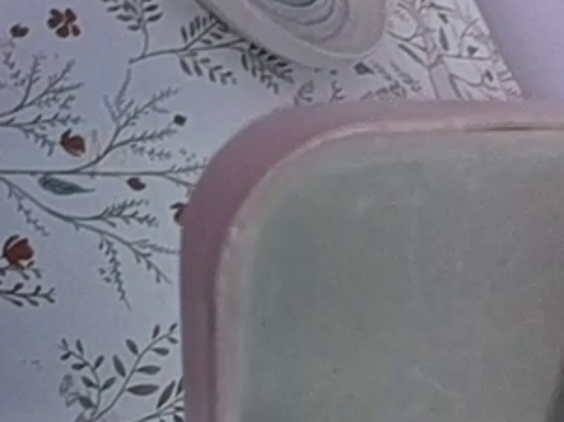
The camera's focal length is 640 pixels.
i need the depth for point x=484, y=4
Give it in centimetres. Digits only.
69.5
i need the depth for point x=21, y=81
Give it in centimetres. Digits only.
23.5
i need the depth for point x=536, y=56
Give it in centimetres. Digits only.
65.5
i need the depth for point x=159, y=374
Give it in centimetres. Digits only.
23.2
i need the depth for point x=45, y=32
Give it in centimetres. Digits only.
25.2
i need the depth for point x=353, y=88
Give it in centimetres. Digits only.
39.7
